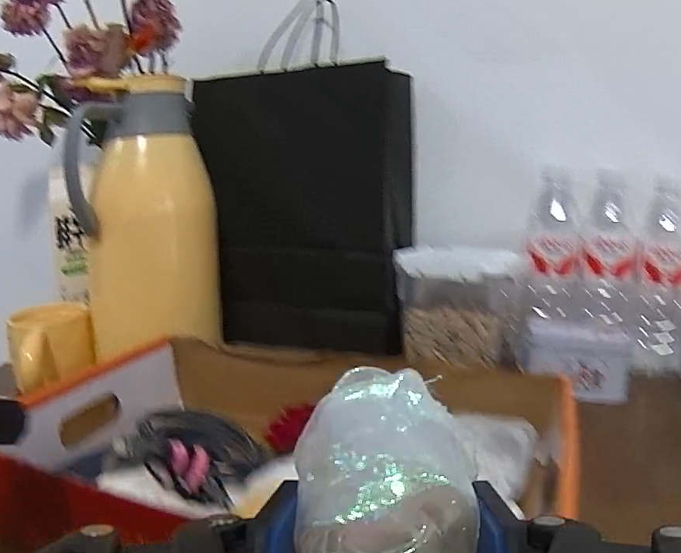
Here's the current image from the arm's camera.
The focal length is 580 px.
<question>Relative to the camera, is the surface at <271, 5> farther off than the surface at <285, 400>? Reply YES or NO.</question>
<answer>YES</answer>
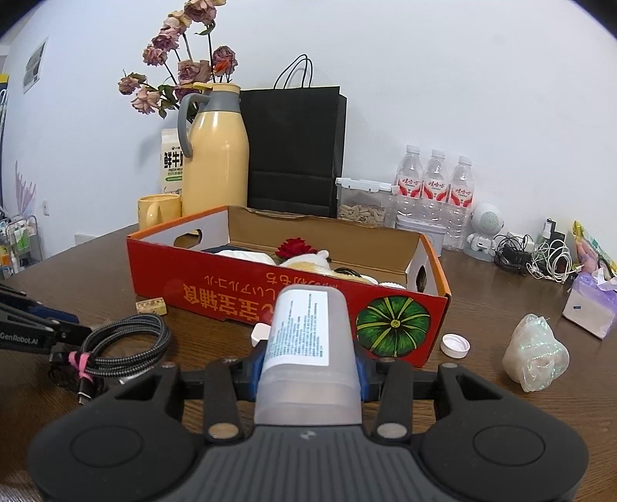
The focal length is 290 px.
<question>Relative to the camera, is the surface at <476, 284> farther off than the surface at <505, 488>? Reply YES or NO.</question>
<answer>YES</answer>
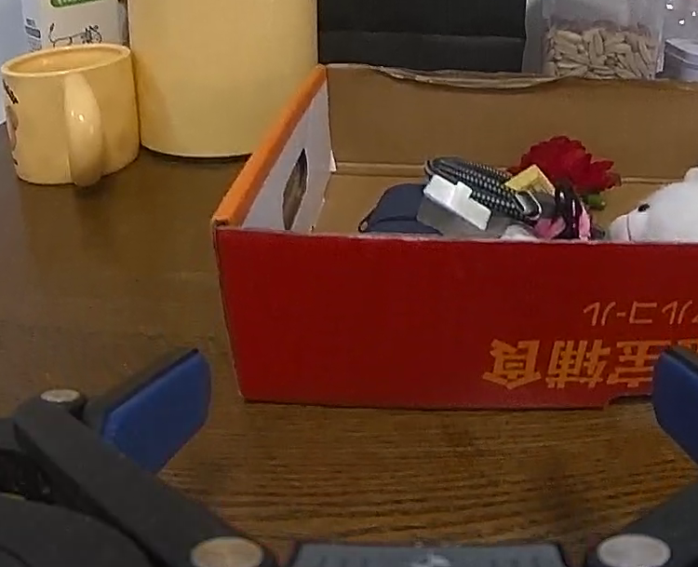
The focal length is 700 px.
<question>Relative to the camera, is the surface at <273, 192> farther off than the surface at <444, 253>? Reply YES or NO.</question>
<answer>YES</answer>
